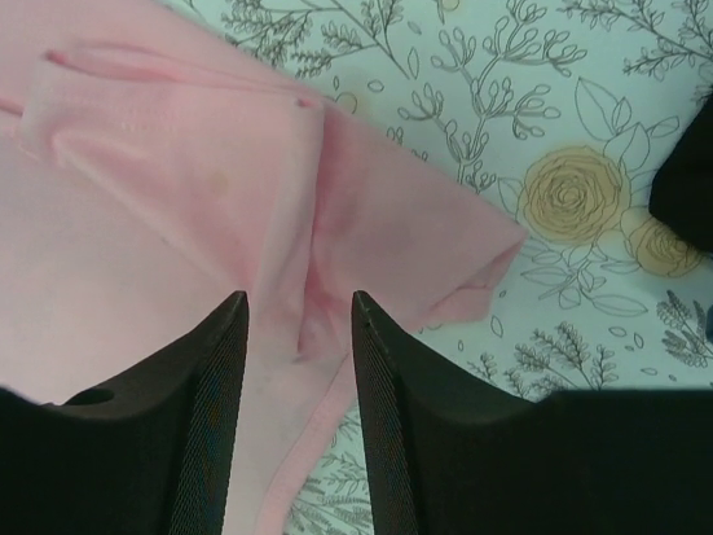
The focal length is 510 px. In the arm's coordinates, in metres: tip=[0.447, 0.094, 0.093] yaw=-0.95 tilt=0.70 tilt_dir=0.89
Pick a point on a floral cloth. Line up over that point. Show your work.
Floral cloth: pixel (537, 58)
Going straight down, the gripper lands at: (335, 249)
Offset right in the picture ≈ 0.074 m
Offset up in the picture ≈ 0.076 m
Picture right, in the arm's axes = (cos(yaw), sin(yaw)) = (cos(-0.95), sin(-0.95)) = (0.582, -0.813)
Picture up, in the arm's axes = (-sin(yaw), cos(yaw)) = (0.813, 0.582)
Move = offset right * picture right + offset up * picture up = 0.074 * (0.582, -0.813) + 0.076 * (0.813, 0.582) = (0.105, -0.016) m
New position = tip + move = (0.447, 0.094) + (0.105, -0.016) = (0.552, 0.078) m
Length of the move = sqrt(0.105^2 + (-0.016)^2) = 0.106 m
Lined up before the move (within 0.02 m)? 0.106 >= 0.02, so no
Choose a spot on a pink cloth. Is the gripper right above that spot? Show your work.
Pink cloth: pixel (183, 178)
Going straight down, the gripper lands at: (335, 249)
Offset right in the picture ≈ -0.073 m
Offset up in the picture ≈ 0.027 m
Picture right, in the arm's axes = (cos(yaw), sin(yaw)) = (cos(-0.95), sin(-0.95)) = (0.582, -0.813)
Picture up, in the arm's axes = (-sin(yaw), cos(yaw)) = (0.813, 0.582)
Move = offset right * picture right + offset up * picture up = -0.073 * (0.582, -0.813) + 0.027 * (0.813, 0.582) = (-0.021, 0.075) m
New position = tip + move = (0.447, 0.094) + (-0.021, 0.075) = (0.426, 0.169) m
Length of the move = sqrt((-0.021)^2 + 0.075^2) = 0.078 m
Lined up (within 0.02 m)? 0.078 >= 0.02, so no
